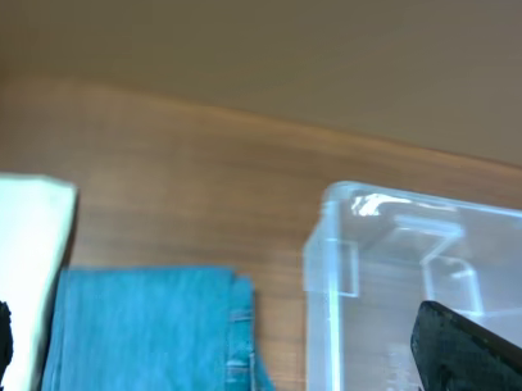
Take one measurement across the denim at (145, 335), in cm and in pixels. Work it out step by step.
True size ≈ 21.5 cm
Endpoints: (51, 335), (253, 335)
Size in pixels = 253 − 51 = 202 px
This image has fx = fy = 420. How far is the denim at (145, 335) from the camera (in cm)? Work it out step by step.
Distance = focal length × true size / size in pixels = 420 × 21.5 / 202 = 44.7 cm
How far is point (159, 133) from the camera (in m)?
0.634
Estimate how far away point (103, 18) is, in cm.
54.1
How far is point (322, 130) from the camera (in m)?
0.671
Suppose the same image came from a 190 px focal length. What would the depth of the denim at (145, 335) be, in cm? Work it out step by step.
Distance = focal length × true size / size in pixels = 190 × 21.5 / 202 = 20.2 cm
